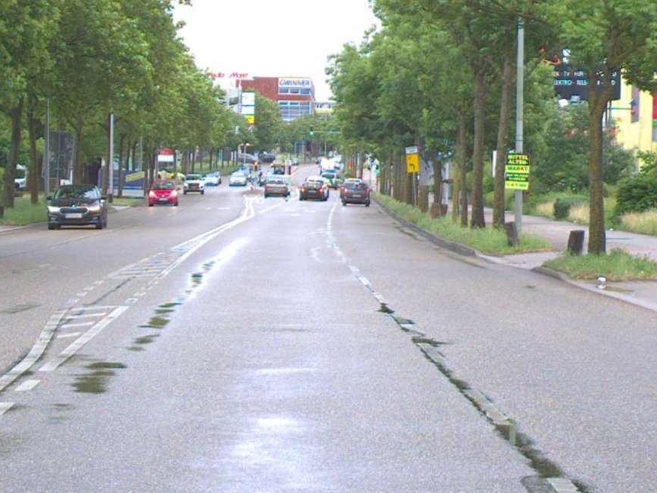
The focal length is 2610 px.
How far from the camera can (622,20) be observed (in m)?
42.7

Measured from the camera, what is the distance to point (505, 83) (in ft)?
243

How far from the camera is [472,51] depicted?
7532 cm

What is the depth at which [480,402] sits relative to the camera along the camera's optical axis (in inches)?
709

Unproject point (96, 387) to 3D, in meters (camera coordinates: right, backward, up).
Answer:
(-1.69, -19.07, -1.02)

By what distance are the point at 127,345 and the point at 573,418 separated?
788cm

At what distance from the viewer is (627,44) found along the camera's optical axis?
42.6m

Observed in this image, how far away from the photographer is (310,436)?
15.6 m

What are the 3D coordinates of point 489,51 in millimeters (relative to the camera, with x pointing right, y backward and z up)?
(4558, -74027, 5507)

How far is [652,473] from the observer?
1402 cm

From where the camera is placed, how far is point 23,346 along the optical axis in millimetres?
23681

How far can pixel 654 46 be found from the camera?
148 feet

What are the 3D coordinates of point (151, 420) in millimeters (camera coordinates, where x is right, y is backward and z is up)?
(-1129, -16619, -1098)
